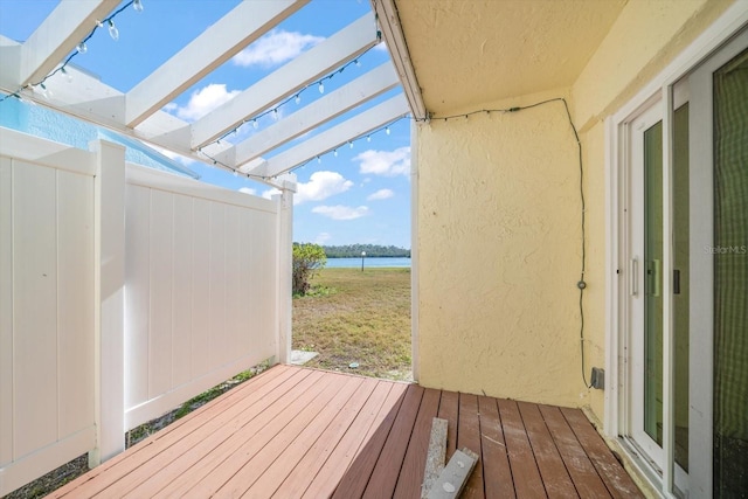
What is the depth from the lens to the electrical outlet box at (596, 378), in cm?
180.5
